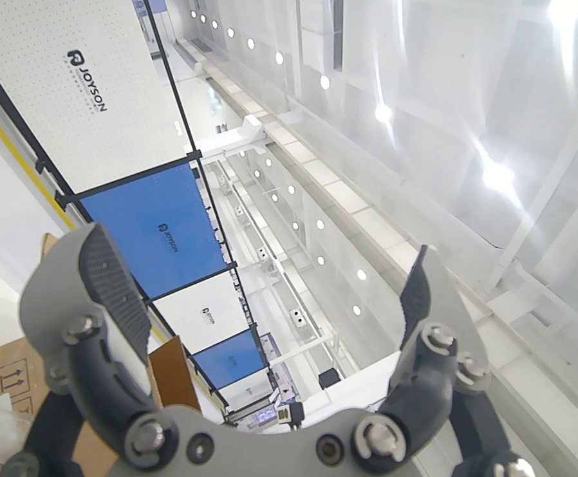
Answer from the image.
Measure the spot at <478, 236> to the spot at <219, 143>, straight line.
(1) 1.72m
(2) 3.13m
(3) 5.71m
3

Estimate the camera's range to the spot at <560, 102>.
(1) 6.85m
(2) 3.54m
2

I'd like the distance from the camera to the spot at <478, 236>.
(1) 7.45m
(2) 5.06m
2

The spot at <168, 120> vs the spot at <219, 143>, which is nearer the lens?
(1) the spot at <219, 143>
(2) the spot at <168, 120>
2

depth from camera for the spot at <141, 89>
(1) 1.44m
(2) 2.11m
2

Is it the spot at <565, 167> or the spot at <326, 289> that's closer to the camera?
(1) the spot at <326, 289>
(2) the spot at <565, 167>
2

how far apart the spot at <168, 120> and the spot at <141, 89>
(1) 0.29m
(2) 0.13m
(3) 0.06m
1

